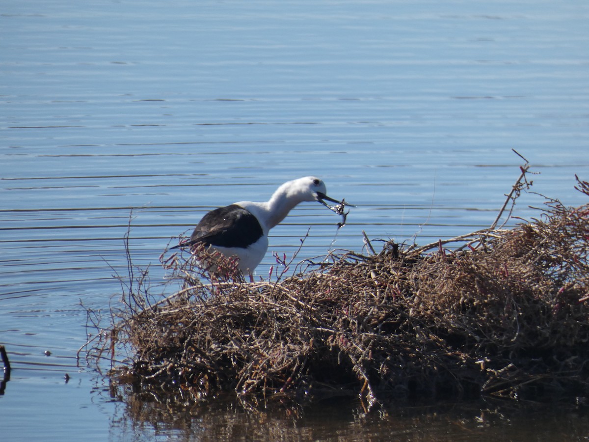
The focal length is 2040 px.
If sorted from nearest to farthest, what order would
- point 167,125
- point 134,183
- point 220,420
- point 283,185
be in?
point 220,420, point 283,185, point 134,183, point 167,125

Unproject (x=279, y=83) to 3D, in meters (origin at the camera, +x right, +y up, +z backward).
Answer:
(-0.28, 2.56, -37.91)

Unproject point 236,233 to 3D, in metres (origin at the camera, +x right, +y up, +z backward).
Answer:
(-0.51, -0.11, -18.14)

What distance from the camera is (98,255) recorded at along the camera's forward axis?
21578 mm

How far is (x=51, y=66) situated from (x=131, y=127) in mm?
8767

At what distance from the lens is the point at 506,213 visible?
79.6 ft

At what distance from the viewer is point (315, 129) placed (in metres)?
32.1

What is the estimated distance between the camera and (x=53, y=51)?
43312 millimetres

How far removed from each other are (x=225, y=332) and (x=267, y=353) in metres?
0.56

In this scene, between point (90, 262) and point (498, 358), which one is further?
point (90, 262)

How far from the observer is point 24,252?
72.5 ft

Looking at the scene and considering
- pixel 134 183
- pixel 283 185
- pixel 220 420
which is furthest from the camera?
pixel 134 183

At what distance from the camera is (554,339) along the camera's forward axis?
45.9 ft

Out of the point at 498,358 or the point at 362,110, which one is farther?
the point at 362,110

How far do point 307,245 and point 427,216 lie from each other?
246 centimetres

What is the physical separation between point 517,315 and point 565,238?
895mm

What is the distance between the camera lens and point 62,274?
20766 mm

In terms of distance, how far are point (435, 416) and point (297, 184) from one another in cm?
691

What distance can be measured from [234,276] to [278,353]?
4.55ft

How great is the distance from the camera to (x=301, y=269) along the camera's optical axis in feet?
52.6

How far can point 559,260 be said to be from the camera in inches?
571

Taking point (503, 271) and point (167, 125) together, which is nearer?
point (503, 271)

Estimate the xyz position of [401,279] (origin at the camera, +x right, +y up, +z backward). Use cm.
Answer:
(79, -43, -1502)
